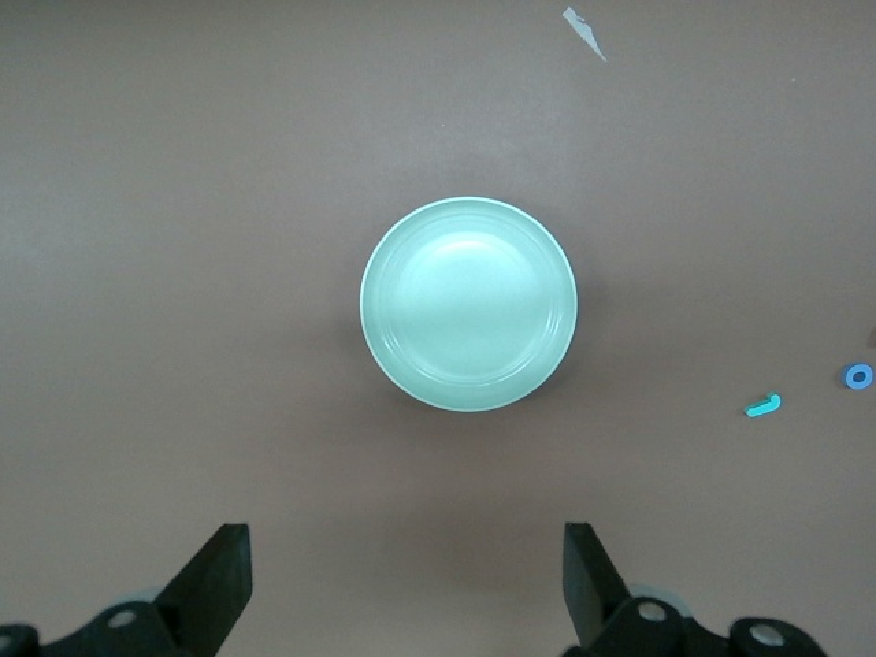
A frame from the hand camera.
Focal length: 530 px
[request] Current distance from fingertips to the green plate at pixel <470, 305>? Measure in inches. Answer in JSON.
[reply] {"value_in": 13.8}
